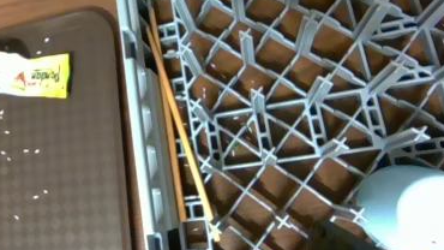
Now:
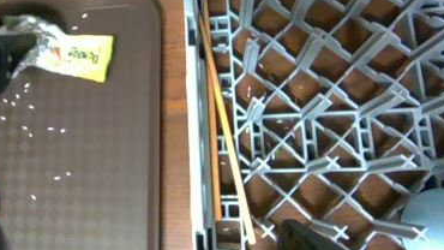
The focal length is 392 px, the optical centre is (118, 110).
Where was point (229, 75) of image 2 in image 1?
[181, 79]
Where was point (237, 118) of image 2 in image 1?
[192, 120]
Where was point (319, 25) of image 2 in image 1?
[262, 19]
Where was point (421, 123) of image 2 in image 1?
[369, 102]
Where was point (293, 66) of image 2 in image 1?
[241, 62]
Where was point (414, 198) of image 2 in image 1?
[366, 179]
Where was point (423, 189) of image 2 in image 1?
[375, 168]
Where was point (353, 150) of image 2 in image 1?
[305, 138]
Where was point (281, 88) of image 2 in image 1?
[230, 85]
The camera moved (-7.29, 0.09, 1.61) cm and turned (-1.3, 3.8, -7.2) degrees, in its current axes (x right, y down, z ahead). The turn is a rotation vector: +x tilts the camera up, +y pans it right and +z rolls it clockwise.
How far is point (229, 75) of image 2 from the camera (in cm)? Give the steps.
Same point in image 1: (181, 79)
Lens distortion: small
Without the rotation = (181, 79) rotated by (1.3, -3.8, 7.2) degrees = (159, 77)
Shift in x = 159 − 229 = -70 px
Pixels from centre = 159 − 118 = 41 px
Depth = (focal length × move right − pixels from centre × move ahead) ÷ shift = (392 × (-7.29) − 41 × 1.61) ÷ (-70) = (-2857.68 − 66.01) ÷ (-70) = -2923.69 ÷ (-70) = 41.8 cm
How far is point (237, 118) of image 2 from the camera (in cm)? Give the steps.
Same point in image 1: (192, 120)
Lens distortion: small
Without the rotation = (192, 120) rotated by (1.3, -3.8, 7.2) degrees = (164, 119)
Shift in x = 164 − 237 = -73 px
Pixels from centre = 164 − 118 = 46 px
Depth = (focal length × move right − pixels from centre × move ahead) ÷ shift = (392 × (-7.29) − 46 × 1.61) ÷ (-73) = (-2857.68 − 74.06) ÷ (-73) = -2931.74 ÷ (-73) = 40.2 cm
